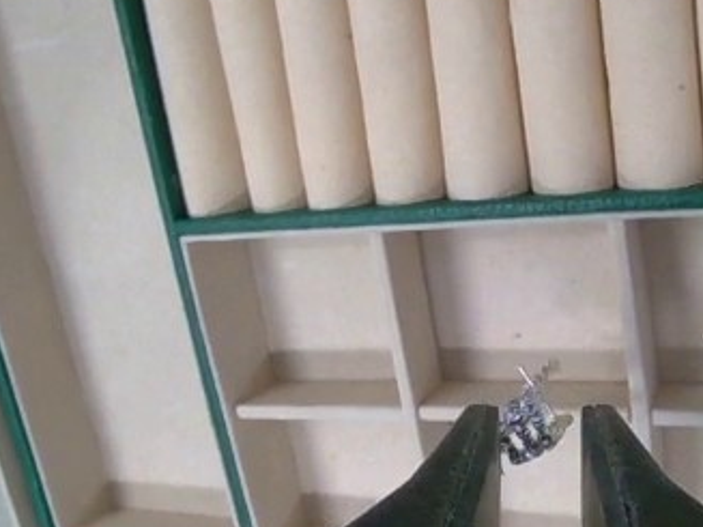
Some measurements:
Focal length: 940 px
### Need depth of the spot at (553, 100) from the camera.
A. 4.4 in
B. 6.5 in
B. 6.5 in

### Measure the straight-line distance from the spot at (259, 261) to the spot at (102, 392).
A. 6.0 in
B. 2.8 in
B. 2.8 in

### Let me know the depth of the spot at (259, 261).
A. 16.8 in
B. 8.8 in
B. 8.8 in

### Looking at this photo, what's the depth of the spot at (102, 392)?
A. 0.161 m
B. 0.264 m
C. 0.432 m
B. 0.264 m

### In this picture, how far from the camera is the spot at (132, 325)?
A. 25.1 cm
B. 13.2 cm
A. 25.1 cm

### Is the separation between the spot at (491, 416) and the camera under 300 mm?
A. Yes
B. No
A. Yes

